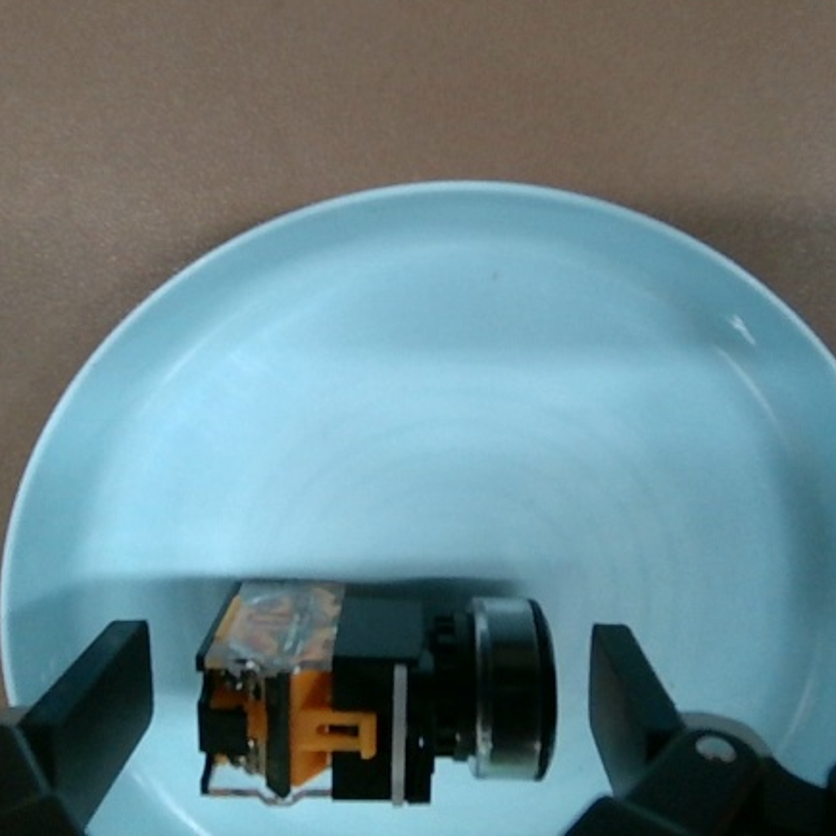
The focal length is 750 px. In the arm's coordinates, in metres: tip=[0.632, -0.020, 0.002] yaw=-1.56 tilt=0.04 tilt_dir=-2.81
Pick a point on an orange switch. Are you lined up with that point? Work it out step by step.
Orange switch: at (354, 702)
Where the gripper would land: (370, 664)
Error right in the picture ≈ -0.001 m
Error up in the picture ≈ 0.008 m, after correcting for the viewing angle (in raw pixels, the point is below the landing spot)
Picture right, in the arm's axes = (cos(yaw), sin(yaw)) = (cos(-1.56), sin(-1.56)) = (0.011, -1.000)
Picture up, in the arm's axes = (-sin(yaw), cos(yaw)) = (1.000, 0.011)
Move = error right × picture right + error up × picture up = -0.001 × (0.011, -1.000) + 0.008 × (1.000, 0.011) = (0.008, 0.001) m
New position = tip + move = (0.632, -0.020) + (0.008, 0.001) = (0.640, -0.019) m
Distance to move = √(0.008² + 0.001²) = 0.008 m
Lined up (within 0.02 m)? 0.008 < 0.02, so yes
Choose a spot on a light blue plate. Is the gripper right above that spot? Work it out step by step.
Light blue plate: at (471, 358)
Where the gripper would land: (370, 664)
Error right in the picture ≈ 0.023 m
Error up in the picture ≈ 0.068 m
Picture right, in the arm's axes = (cos(yaw), sin(yaw)) = (cos(-1.56), sin(-1.56)) = (0.011, -1.000)
Picture up, in the arm's axes = (-sin(yaw), cos(yaw)) = (1.000, 0.011)
Move = error right × picture right + error up × picture up = 0.023 × (0.011, -1.000) + 0.068 × (1.000, 0.011) = (0.068, -0.022) m
New position = tip + move = (0.632, -0.020) + (0.068, -0.022) = (0.700, -0.042) m
Distance to move = √(0.068² + (-0.022)²) = 0.071 m
Lined up (within 0.02 m)? 0.071 ≥ 0.02, so no
